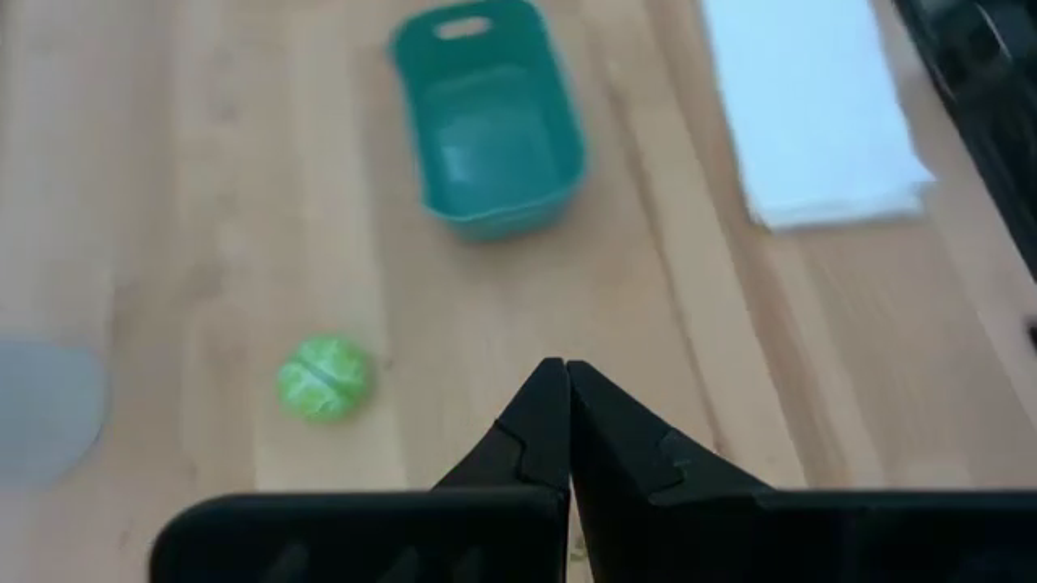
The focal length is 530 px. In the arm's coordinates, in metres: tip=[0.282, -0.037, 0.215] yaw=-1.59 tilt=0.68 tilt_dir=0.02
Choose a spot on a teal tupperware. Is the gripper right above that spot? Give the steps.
Teal tupperware: pixel (495, 123)
Where the gripper would land: (553, 446)
Gap right in the picture ≈ -0.037 m
Gap up in the picture ≈ 0.227 m
Picture right, in the arm's axes = (cos(yaw), sin(yaw)) = (cos(-1.59), sin(-1.59)) = (-0.019, -1.000)
Picture up, in the arm's axes = (-sin(yaw), cos(yaw)) = (1.000, -0.019)
Move = gap right × picture right + gap up × picture up = -0.037 × (-0.019, -1.000) + 0.227 × (1.000, -0.019) = (0.228, 0.033) m
New position = tip + move = (0.282, -0.037) + (0.228, 0.033) = (0.510, -0.004) m
Distance to move = √(0.228² + 0.033²) = 0.230 m
Lined up (within 0.02 m)? 0.230 ≥ 0.02, so no
